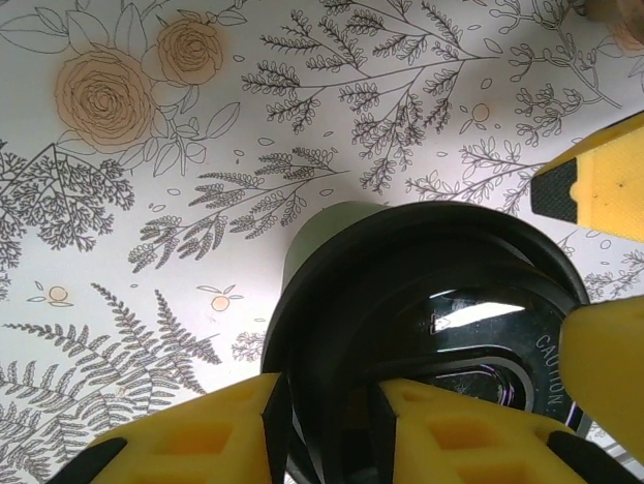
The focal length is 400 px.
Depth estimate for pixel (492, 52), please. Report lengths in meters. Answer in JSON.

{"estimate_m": 0.193}

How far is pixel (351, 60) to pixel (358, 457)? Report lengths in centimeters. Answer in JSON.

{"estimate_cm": 16.3}

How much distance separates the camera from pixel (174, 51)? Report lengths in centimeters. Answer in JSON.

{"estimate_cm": 17.2}

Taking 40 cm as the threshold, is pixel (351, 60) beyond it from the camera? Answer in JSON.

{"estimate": false}

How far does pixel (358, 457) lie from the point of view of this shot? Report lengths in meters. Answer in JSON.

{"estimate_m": 0.088}

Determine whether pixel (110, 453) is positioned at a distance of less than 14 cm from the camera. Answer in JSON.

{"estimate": true}

